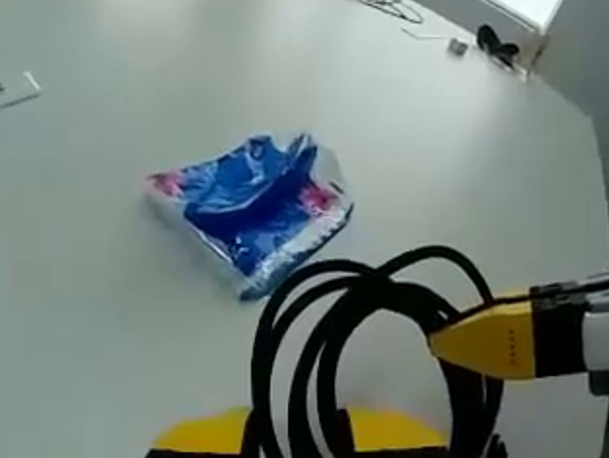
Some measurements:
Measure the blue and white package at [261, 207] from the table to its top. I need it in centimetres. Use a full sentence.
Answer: In this pose, the height of the blue and white package at [261, 207] is 3.6 centimeters.
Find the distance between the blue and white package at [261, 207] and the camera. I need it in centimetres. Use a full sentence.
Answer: The camera sees the blue and white package at [261, 207] at a depth of 26.9 centimeters.
